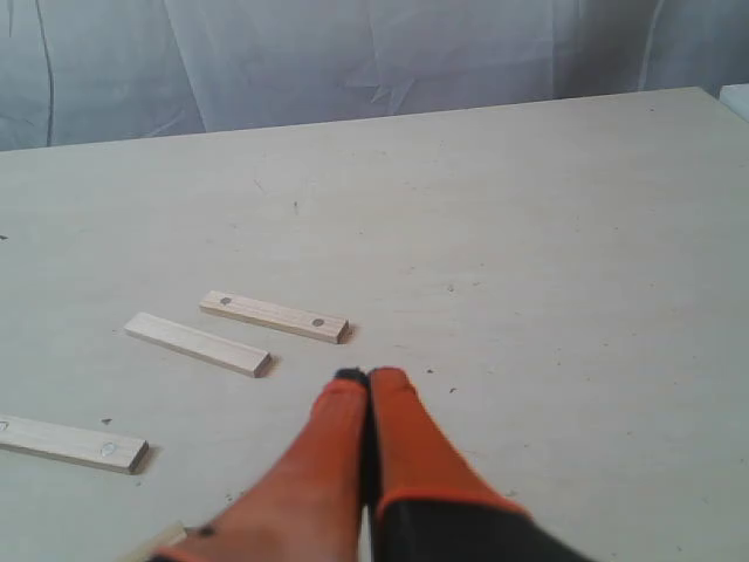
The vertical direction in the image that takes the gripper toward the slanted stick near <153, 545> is down.
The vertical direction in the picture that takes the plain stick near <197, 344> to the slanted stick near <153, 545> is down.
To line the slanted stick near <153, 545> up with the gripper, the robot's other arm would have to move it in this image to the right.
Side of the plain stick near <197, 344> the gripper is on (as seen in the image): right
